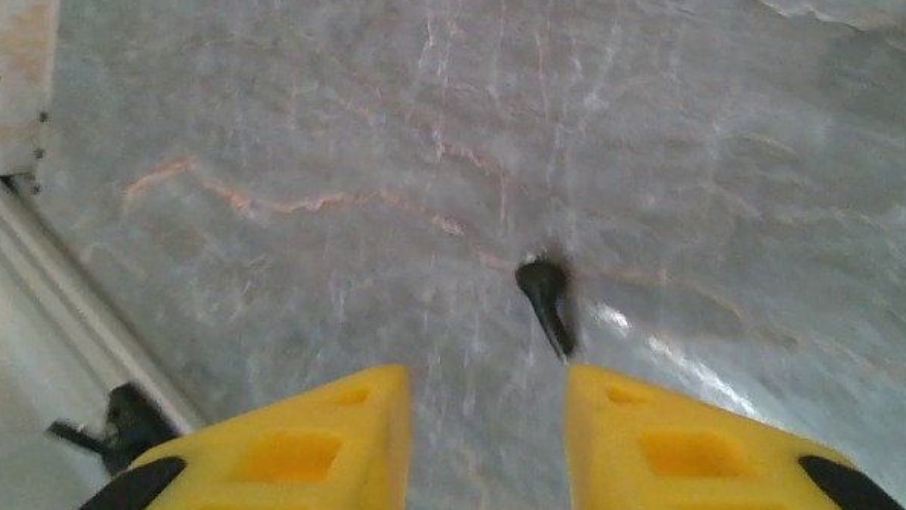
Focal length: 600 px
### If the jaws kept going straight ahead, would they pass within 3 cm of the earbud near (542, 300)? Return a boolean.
false

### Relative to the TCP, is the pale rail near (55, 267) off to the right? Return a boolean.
false

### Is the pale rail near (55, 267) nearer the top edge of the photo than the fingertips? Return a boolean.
true

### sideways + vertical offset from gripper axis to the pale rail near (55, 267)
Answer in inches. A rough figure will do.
left 11, down 6

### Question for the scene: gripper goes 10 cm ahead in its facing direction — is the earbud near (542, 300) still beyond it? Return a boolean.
false

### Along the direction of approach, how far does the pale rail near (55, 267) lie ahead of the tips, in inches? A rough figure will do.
10

